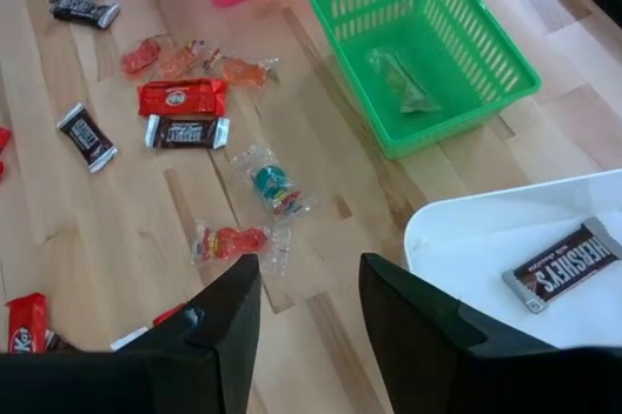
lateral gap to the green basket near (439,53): Right by 12 centimetres
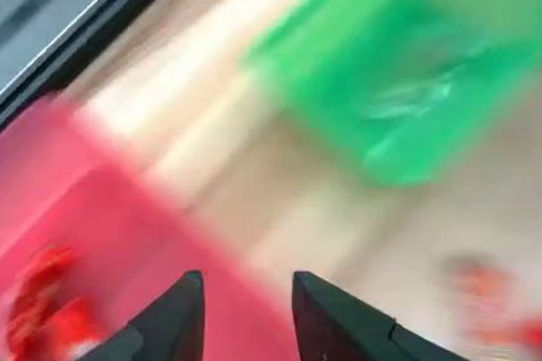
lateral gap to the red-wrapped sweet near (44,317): Left by 11 centimetres
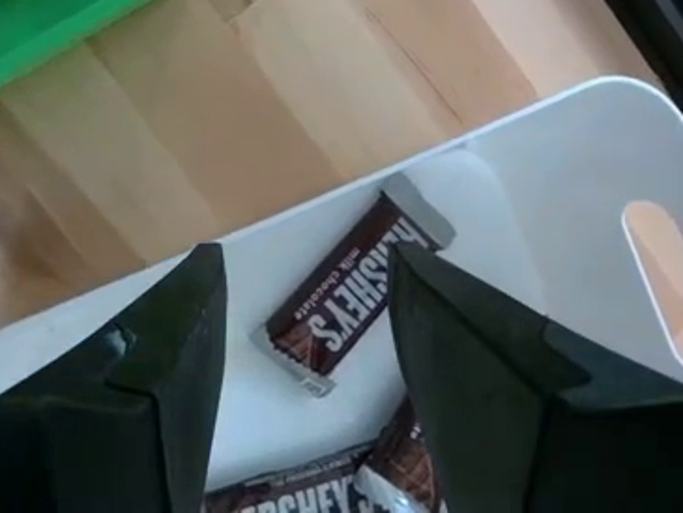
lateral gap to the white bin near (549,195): Right by 9 centimetres
